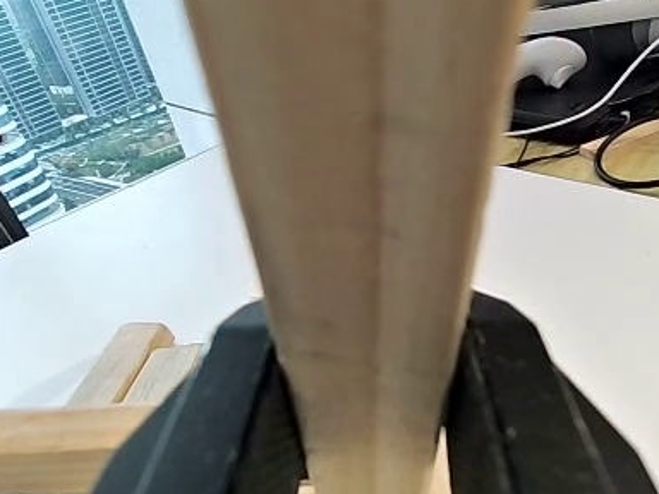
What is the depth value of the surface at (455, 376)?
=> 71 mm
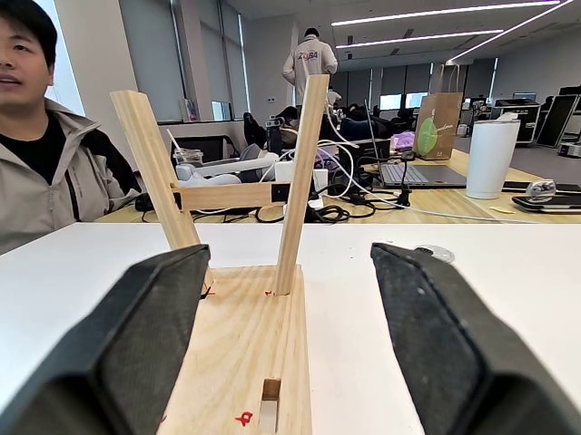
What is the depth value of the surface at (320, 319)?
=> 290 mm
